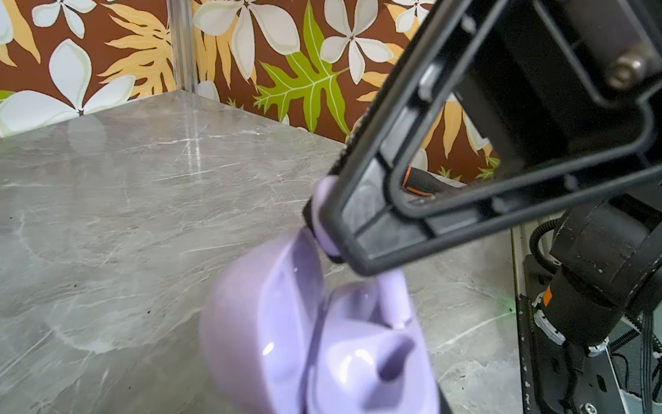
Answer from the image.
(1) How far does pixel x=373, y=58 lie from the point of view of this shot (centimeters)? Return JSON.
Solution: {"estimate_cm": 58.6}
(2) Which sits in front relative to the camera, pixel x=263, y=22 or pixel x=650, y=120? Return JSON.
Solution: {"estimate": "pixel x=650, y=120"}
(3) Quick one: depth of pixel x=308, y=90 (centimeters)? Return JSON.
Solution: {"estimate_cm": 68.1}
